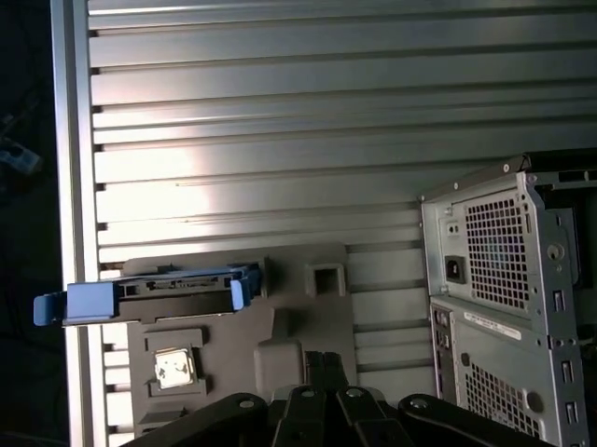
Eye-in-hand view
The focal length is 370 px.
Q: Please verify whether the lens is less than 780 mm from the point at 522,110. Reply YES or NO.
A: YES
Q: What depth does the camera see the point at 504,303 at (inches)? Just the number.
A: 10.3
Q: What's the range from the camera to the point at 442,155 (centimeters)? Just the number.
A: 37.9
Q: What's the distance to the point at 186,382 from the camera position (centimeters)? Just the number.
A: 34.0
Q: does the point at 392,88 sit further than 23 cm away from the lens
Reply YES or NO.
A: YES
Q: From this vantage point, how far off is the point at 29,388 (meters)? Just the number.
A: 1.129
